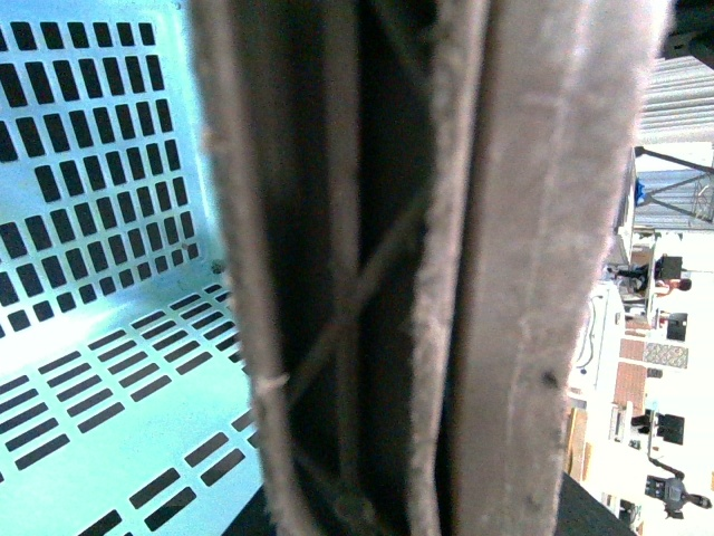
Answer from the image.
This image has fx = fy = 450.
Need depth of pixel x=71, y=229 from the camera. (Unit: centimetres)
Approx. 27.2 cm
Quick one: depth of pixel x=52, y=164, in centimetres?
Approx. 25.2 cm
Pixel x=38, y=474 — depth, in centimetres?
Approx. 21.6 cm
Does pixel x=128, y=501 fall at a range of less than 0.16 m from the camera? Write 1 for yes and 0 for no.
0
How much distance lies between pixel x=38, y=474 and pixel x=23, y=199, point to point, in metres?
Approx. 0.146 m
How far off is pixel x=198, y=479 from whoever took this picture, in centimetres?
Approx. 21.6 cm
